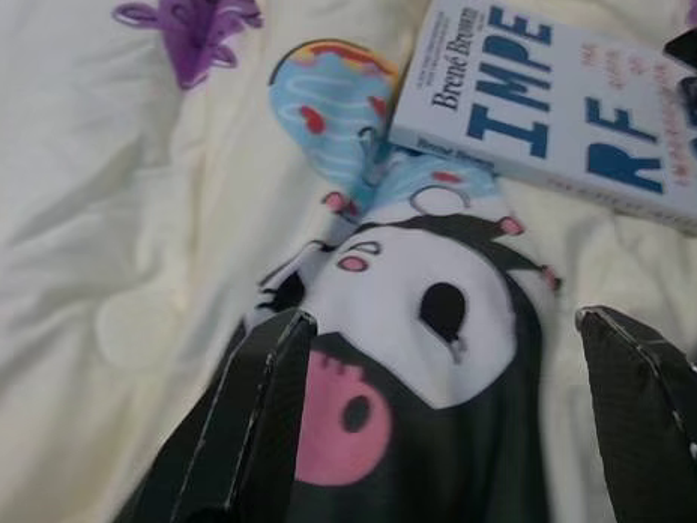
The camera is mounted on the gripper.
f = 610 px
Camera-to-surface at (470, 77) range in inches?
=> 12.2 inches
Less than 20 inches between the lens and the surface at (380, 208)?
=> yes
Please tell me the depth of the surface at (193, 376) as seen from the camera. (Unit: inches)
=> 7.5 inches
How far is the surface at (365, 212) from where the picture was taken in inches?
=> 9.8 inches
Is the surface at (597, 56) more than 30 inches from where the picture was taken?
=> no
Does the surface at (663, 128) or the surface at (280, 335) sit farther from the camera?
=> the surface at (663, 128)
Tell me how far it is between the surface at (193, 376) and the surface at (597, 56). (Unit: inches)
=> 11.2 inches
